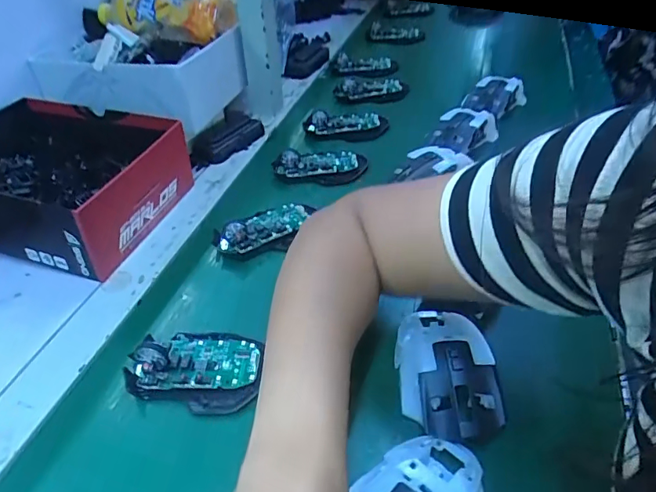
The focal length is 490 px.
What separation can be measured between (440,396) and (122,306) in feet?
0.973

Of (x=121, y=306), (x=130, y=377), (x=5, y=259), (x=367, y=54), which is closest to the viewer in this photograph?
(x=130, y=377)

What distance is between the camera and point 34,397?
375 millimetres

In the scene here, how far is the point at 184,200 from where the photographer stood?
0.574 metres

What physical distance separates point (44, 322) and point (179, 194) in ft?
0.679

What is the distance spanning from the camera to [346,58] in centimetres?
84.3

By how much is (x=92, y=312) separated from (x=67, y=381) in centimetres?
7.3

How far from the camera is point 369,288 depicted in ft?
1.095

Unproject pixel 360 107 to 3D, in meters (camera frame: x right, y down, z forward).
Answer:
(0.045, -0.198, 0.706)

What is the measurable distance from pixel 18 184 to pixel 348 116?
42.9cm

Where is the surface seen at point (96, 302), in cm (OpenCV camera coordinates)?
(-22.3, 5.4, 45.5)

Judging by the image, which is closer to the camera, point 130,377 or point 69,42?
point 130,377

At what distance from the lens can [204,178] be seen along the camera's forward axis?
621mm

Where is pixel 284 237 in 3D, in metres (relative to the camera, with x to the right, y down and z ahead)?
(-0.046, -0.008, 0.506)

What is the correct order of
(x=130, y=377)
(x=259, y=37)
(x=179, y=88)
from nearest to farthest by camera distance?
(x=130, y=377) < (x=179, y=88) < (x=259, y=37)

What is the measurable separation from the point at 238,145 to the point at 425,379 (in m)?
0.441

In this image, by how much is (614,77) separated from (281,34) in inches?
22.64

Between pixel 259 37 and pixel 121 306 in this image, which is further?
pixel 259 37

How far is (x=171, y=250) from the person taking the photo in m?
0.516

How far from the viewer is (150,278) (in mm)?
477

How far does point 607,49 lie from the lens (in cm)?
83.5

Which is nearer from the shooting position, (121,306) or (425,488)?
(425,488)

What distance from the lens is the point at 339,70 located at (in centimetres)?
86.8
